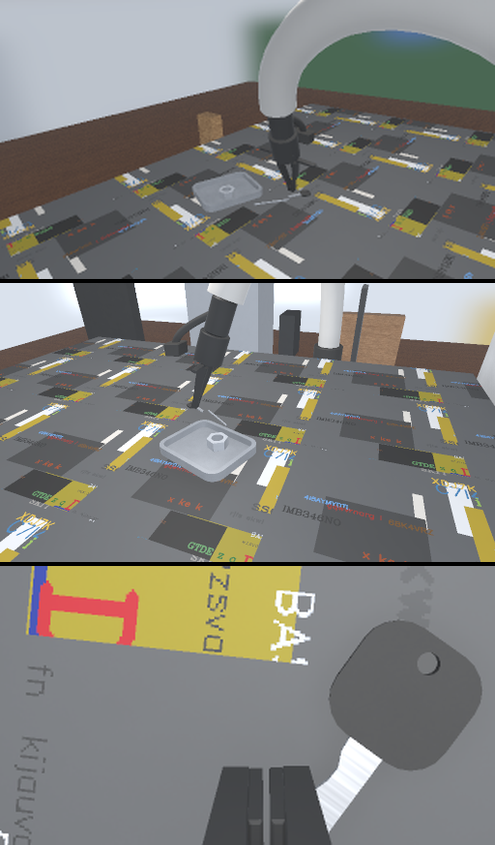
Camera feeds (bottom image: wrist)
Query: Ignoring left-right and up-down, how far ahead of the fingers along the tool axis is the key at 395,709? Tell me briefly.
Result: Estimated 10 mm.
Query: The key at 395,709 is the target. How far do I shift sideways and vertically to align? Tell me briefly.
Result: 23 mm right and 11 mm up, then it's aligned.
